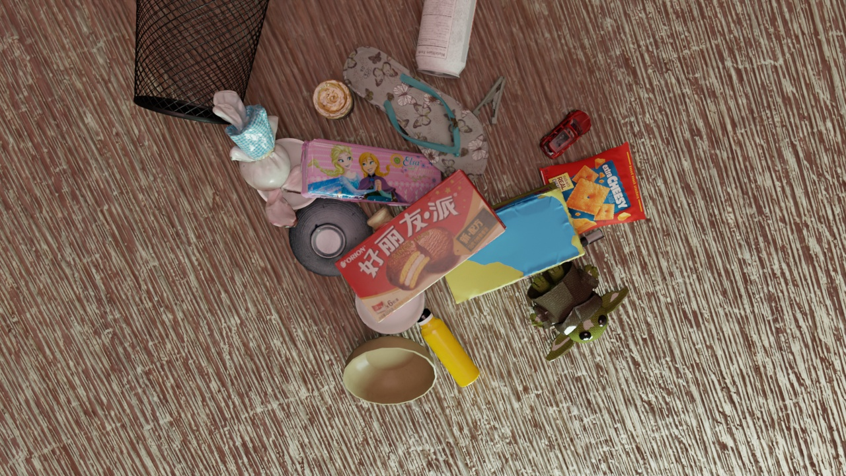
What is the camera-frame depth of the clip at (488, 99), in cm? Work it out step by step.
Edge pixels: (504, 76), (474, 114)
Physical span across the view ≈ 7.7 cm
Span in pixels = √((504 − 474)² + (114 − 76)²) = 48 px
Focal length ≈ 610 px
Distance from the camera = focal length × physical span / span in pixels = 610 × 7.7 / 48 = 97.9 cm
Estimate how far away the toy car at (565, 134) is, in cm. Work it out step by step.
Edge pixels: (543, 152), (587, 114)
Physical span across the view ≈ 9.4 cm
Span in pixels = √((587 − 543)² + (152 − 114)²) = 58 px
Distance from the camera = focal length × physical span / span in pixels = 610 × 9.4 / 58 = 98.9 cm
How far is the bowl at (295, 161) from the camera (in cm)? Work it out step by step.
Edge pixels: (293, 138), (294, 210)
Physical span across the view ≈ 11.3 cm
Span in pixels = √((294 − 293)² + (210 − 138)²) = 72 px
Distance from the camera = focal length × physical span / span in pixels = 610 × 11.3 / 72 = 95.7 cm
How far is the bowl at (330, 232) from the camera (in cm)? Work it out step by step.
Edge pixels: (288, 233), (372, 233)
Physical span across the view ≈ 13.4 cm
Span in pixels = 372 − 288 = 84 px
Distance from the camera = focal length × physical span / span in pixels = 610 × 13.4 / 84 = 97.3 cm
